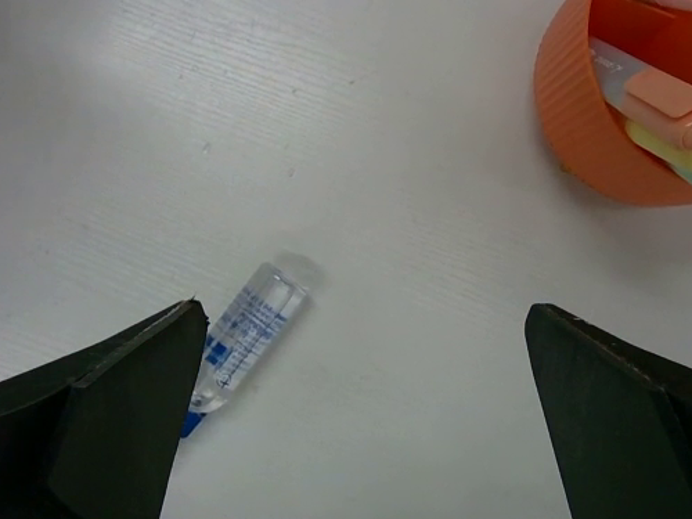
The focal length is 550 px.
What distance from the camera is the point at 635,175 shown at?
263 millimetres

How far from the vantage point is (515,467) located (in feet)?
1.07

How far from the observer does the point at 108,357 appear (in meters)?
0.10

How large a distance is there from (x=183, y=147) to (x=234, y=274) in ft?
0.27

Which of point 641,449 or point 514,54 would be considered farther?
point 514,54

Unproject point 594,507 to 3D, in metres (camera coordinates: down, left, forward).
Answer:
(0.048, -0.048, 0.105)

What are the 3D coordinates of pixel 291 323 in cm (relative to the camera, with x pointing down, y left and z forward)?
(3.7, 3.2, 32.5)

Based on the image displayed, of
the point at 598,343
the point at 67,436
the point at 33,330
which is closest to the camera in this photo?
the point at 67,436

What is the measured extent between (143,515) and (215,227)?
225 millimetres

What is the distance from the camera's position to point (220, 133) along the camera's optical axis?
12.86 inches

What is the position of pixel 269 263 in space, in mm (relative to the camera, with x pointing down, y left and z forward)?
(2, 44, 315)

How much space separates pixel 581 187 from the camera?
331mm

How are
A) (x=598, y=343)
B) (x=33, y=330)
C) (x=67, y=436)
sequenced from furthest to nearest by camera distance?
(x=33, y=330)
(x=598, y=343)
(x=67, y=436)

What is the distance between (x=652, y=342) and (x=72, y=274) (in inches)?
13.84

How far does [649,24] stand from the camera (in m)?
0.25

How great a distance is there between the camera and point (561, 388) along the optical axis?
122 mm

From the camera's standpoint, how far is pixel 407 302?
32.7 cm

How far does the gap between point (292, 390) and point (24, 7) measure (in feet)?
0.92

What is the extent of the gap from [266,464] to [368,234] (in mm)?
147

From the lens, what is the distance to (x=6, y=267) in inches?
12.69

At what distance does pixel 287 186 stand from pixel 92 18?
15.6 centimetres

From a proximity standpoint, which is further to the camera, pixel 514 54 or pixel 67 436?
pixel 514 54

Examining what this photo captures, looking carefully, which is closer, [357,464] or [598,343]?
[598,343]
